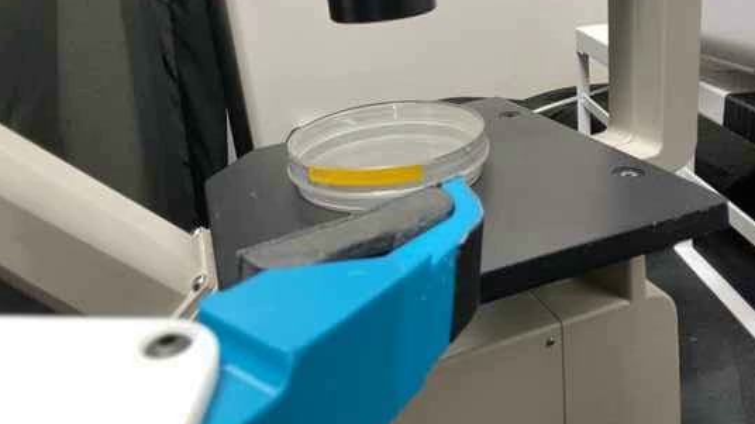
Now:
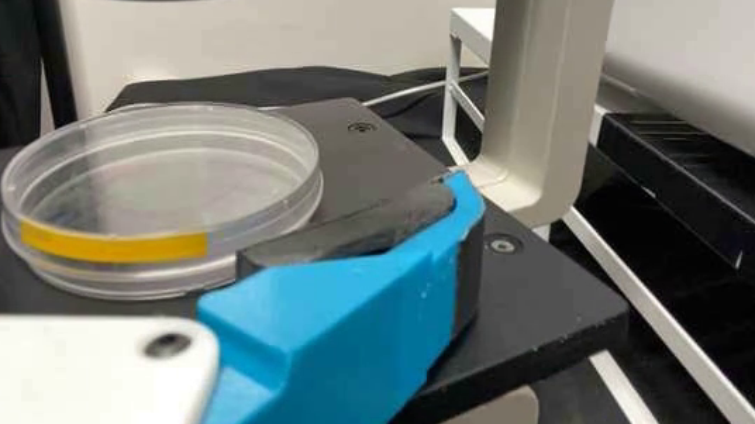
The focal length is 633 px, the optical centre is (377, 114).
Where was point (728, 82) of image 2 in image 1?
out of view
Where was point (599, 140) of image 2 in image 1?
[725, 119]
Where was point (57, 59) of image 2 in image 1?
[239, 114]
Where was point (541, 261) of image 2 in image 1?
[659, 181]
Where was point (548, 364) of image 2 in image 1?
[665, 238]
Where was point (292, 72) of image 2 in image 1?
hidden
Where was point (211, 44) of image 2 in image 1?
[362, 89]
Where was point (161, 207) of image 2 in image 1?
[384, 154]
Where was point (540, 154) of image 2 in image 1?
[657, 115]
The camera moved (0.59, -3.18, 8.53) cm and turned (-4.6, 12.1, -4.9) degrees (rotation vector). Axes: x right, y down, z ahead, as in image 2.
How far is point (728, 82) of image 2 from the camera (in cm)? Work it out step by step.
In image 1: out of view, so can't triangulate
Estimated depth ≈ 27.7 cm
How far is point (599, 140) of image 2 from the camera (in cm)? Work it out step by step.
In image 1: (725, 119)
Lens distortion: small
With the camera's turn undone = (725, 119) rotated by (4.6, -12.1, 4.9) degrees = (568, 92)
Disparity in y = 92 - 140 = -48 px
Pixels from centre = 92 - 114 = -22 px
Depth = (focal length · move down - pixels from centre · move ahead) / disparity = (633 · (-3.18) - (-22) · 8.53) / (-48) = (-2012.94 - (-187.66)) / (-48) = -1825.28 / (-48) = 38.0 cm
